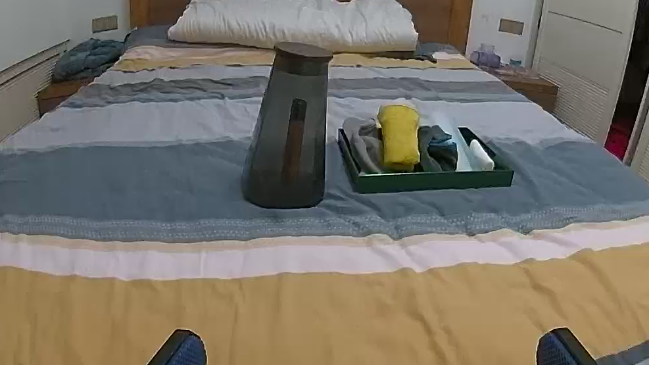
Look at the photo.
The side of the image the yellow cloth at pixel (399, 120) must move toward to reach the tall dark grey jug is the left.
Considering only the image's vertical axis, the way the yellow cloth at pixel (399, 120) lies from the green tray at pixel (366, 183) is up.
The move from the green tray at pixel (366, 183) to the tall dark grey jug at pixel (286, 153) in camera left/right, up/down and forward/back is 11.1 centimetres to the left, 3.3 centimetres up and 12.1 centimetres back.
